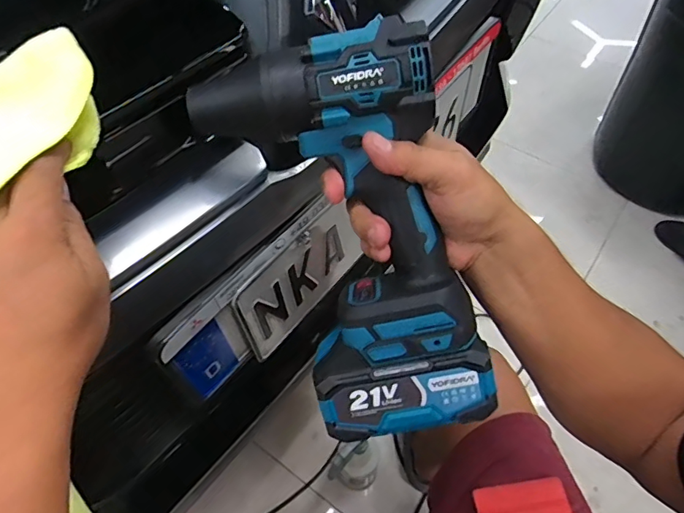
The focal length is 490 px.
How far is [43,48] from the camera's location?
25.2 centimetres

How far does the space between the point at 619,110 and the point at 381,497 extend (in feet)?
3.598

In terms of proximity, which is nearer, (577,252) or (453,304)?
(453,304)

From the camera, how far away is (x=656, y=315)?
1215mm

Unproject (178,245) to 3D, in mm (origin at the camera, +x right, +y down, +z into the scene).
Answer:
(-132, -9, 395)

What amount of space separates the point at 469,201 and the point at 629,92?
1.134 metres

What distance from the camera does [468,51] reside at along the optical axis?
0.538 meters

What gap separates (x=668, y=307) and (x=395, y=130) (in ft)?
4.033

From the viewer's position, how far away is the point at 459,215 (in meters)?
0.300

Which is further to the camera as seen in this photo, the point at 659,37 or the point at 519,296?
the point at 659,37

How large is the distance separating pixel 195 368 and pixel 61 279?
20.1 centimetres

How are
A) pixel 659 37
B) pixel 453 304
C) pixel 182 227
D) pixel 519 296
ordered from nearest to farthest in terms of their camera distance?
1. pixel 453 304
2. pixel 519 296
3. pixel 182 227
4. pixel 659 37

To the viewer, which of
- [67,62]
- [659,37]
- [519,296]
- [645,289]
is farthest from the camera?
[645,289]

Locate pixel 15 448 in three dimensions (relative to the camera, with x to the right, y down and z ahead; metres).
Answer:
(-0.143, 0.085, 0.213)

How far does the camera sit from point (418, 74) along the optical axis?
27.7 centimetres

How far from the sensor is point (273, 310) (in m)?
0.463

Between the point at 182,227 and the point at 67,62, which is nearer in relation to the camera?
the point at 67,62

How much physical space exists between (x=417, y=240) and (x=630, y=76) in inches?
43.66

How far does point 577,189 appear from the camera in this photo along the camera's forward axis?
1.366 m

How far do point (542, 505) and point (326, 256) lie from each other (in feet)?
1.213

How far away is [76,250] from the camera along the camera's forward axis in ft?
0.822

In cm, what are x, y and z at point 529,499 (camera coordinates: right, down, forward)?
(21.2, 27.5, 54.7)

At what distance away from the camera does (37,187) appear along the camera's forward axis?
235mm
